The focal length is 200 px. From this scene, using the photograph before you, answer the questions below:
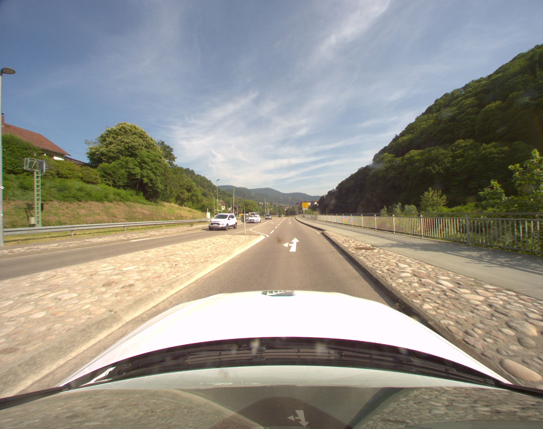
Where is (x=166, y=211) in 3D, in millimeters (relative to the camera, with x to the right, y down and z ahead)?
(-22268, -464, 41475)

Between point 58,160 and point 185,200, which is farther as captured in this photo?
point 185,200

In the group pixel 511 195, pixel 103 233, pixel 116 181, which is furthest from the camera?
pixel 116 181

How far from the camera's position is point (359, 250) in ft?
24.3

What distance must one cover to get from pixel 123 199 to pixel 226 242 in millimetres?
33589

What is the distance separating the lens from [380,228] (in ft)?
45.8

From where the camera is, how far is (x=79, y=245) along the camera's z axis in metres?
9.35

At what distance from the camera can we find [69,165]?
30.5 metres

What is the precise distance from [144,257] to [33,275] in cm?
216

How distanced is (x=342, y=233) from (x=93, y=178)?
38.9 m

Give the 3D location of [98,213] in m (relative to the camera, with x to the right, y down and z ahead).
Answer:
(-23.48, 0.03, 26.92)

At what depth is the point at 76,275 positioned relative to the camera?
13.8 ft

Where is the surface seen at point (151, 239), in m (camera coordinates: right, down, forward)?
(-7.56, 1.57, 12.42)

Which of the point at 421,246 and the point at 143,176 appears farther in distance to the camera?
the point at 143,176

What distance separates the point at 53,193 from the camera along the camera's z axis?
25.2 meters

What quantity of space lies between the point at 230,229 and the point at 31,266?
14.5 metres

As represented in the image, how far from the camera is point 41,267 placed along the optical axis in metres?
5.61

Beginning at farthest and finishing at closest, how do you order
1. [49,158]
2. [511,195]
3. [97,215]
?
[49,158] → [97,215] → [511,195]

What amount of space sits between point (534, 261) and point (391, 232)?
7.26 metres

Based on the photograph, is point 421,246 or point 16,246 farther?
point 16,246

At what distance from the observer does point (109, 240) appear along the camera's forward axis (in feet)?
35.7

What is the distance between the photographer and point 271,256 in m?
7.20

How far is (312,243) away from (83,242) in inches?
461
